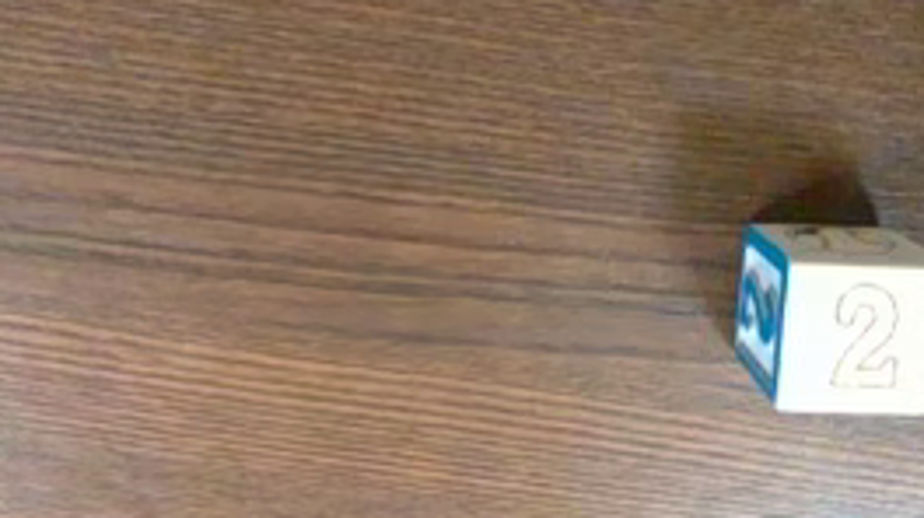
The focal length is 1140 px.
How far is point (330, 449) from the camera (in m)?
0.241
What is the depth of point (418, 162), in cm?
23.5
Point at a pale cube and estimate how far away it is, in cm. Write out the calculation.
Position in the image: (845, 323)
Edges: (835, 416), (843, 227)
Apparent size = √((843 − 835)² + (416 − 227)²) = 189 px
Actual size ≈ 3.7 cm
Distance = focal length × actual size ÷ apparent size = 1140 × 3.7 ÷ 189 = 22.3 cm
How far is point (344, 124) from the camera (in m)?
0.233
